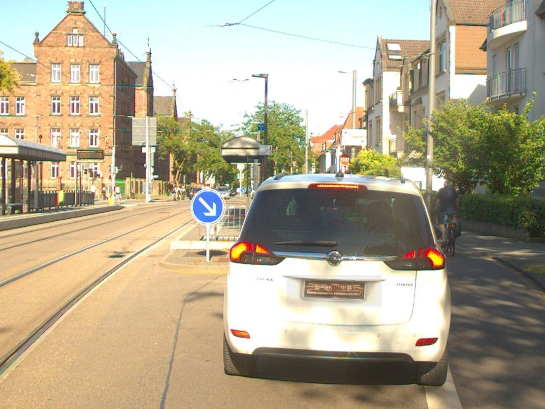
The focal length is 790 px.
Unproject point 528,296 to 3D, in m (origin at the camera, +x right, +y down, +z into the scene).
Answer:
(3.91, 1.33, 12.03)

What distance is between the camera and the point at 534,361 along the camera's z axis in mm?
7374

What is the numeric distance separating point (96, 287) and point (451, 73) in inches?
1591

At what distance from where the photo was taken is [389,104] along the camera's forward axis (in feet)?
219

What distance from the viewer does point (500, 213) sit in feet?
83.5

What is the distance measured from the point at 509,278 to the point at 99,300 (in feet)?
24.8

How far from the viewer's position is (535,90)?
112 ft

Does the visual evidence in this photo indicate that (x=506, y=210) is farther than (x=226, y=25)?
Yes

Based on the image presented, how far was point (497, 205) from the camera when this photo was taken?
83.9 ft

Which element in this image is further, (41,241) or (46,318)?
(41,241)

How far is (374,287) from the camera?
19.2 ft

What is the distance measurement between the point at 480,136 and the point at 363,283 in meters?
25.5

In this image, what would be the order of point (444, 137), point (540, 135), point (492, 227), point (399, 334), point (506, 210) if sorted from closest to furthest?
point (399, 334), point (506, 210), point (492, 227), point (540, 135), point (444, 137)

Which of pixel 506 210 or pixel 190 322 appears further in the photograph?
pixel 506 210

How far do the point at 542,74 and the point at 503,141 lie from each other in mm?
7089

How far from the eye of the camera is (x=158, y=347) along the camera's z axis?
774 centimetres

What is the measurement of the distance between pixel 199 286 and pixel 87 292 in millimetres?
1658

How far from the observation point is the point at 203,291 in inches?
463

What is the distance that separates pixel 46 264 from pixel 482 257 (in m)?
9.87

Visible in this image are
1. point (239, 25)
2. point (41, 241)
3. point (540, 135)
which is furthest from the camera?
point (540, 135)

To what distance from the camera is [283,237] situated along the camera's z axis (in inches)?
230

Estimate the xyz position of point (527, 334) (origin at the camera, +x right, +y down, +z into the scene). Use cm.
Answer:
(286, 139, 883)

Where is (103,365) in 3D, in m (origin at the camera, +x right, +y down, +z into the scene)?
(-1.47, 1.33, 7.00)
